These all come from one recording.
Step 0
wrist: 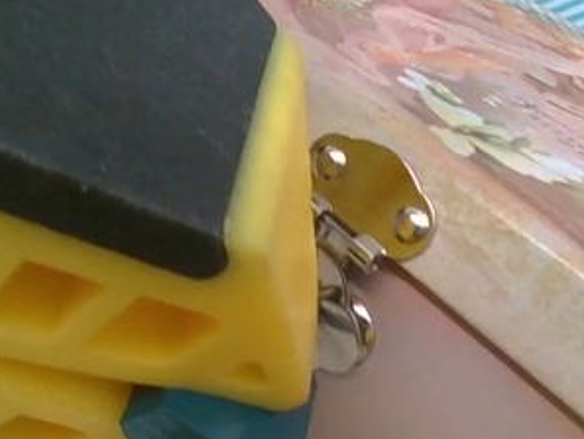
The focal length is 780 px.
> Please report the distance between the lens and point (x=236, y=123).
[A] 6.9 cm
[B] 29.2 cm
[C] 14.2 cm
[A] 6.9 cm
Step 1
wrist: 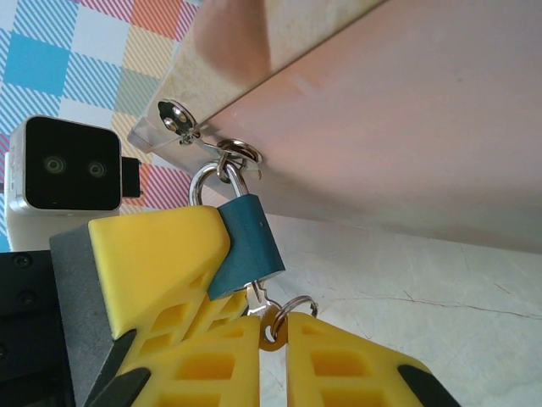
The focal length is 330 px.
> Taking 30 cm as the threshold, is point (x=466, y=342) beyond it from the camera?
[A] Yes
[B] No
[B] No
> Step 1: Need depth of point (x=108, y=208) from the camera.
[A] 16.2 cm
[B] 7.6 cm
[A] 16.2 cm
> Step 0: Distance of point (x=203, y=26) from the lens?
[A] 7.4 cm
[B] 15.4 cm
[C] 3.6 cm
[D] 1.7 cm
[A] 7.4 cm
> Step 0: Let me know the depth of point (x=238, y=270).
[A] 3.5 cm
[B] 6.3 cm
[B] 6.3 cm
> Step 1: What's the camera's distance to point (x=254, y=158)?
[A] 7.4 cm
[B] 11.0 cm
[B] 11.0 cm
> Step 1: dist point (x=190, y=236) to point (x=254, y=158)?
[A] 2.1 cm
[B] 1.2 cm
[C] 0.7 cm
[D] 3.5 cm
[D] 3.5 cm
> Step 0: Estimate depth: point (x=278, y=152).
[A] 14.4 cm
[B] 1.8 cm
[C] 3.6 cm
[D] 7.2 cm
[D] 7.2 cm
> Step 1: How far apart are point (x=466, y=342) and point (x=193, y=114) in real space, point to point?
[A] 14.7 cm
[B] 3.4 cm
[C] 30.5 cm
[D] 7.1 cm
[A] 14.7 cm
